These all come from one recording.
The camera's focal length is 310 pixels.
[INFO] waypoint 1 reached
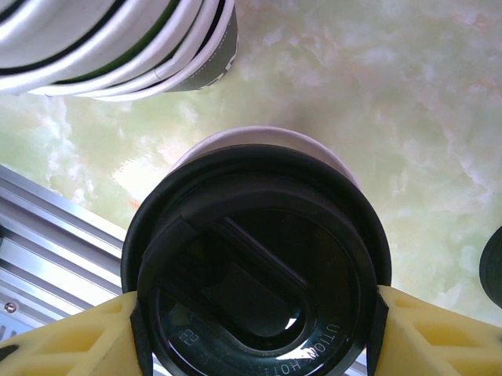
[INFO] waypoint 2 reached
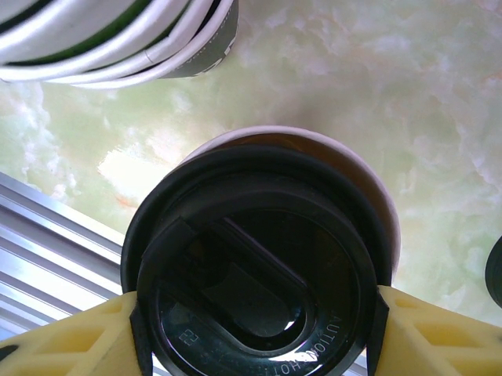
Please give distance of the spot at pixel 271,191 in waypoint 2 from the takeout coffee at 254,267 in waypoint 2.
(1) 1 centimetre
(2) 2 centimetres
(2) 2 centimetres
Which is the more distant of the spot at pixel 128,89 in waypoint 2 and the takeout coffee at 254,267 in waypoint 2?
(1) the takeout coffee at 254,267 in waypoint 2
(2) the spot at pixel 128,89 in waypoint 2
(2) the spot at pixel 128,89 in waypoint 2
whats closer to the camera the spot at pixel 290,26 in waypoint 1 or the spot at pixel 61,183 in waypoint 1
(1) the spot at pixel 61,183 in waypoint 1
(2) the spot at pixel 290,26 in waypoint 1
(2) the spot at pixel 290,26 in waypoint 1
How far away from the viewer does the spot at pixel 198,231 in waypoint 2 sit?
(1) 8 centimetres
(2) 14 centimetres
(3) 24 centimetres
(1) 8 centimetres
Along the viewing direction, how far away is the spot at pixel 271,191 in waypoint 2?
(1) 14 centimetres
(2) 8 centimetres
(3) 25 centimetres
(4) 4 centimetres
(2) 8 centimetres
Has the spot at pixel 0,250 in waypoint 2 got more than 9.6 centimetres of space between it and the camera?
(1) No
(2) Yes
(2) Yes
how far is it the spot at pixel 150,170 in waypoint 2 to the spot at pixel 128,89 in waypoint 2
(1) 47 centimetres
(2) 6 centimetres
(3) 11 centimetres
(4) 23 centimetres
(2) 6 centimetres
